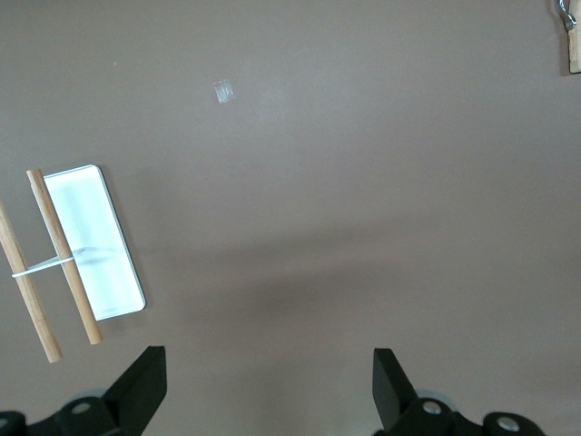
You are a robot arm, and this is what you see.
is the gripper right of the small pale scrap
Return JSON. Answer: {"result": true}
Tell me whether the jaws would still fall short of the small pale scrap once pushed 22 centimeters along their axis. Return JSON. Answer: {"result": true}
